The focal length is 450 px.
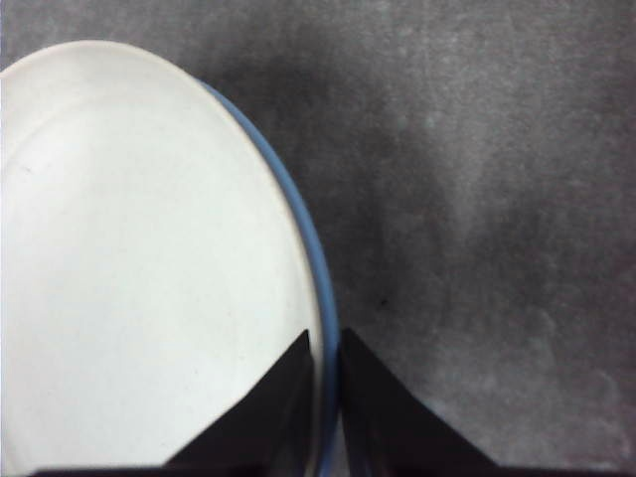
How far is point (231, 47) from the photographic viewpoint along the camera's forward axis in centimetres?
22.0

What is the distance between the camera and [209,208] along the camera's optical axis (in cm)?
14.8

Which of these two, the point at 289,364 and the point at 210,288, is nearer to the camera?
the point at 289,364

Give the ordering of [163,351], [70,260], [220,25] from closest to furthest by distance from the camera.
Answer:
[163,351], [70,260], [220,25]

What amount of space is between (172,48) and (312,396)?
0.204 meters

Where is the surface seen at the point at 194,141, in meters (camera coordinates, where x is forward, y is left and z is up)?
(0.146, 0.043, 0.031)

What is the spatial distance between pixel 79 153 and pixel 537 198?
169mm

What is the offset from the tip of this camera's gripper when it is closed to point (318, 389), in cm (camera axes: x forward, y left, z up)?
(-1.9, 0.3, -0.6)

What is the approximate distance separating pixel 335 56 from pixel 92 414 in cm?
17.6

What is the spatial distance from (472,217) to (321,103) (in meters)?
0.082

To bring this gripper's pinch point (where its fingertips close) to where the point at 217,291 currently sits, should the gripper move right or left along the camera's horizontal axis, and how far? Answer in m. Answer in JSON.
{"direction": "left", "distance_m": 0.037}

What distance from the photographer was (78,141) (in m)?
0.172

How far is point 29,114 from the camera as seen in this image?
17.5 centimetres

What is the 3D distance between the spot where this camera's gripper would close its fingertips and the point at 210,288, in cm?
4.9

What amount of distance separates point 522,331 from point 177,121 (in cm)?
13.3

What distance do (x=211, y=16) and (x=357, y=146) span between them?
0.368ft

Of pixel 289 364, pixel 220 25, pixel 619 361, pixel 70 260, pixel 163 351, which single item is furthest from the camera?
pixel 220 25

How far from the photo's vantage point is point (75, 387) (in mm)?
177

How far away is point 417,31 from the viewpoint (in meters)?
0.183

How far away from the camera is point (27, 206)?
0.186 meters

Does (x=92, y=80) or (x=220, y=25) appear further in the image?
(x=220, y=25)

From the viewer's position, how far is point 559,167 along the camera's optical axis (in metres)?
0.154

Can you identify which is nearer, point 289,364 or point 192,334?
point 289,364

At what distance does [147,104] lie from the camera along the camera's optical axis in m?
0.152

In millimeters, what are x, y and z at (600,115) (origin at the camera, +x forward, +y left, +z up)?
(152, -93, 41)

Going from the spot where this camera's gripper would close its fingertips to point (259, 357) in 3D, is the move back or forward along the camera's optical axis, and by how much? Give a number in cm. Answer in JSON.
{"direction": "forward", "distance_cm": 1.8}

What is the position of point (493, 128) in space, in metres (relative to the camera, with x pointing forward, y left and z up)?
(0.165, -0.061, 0.040)
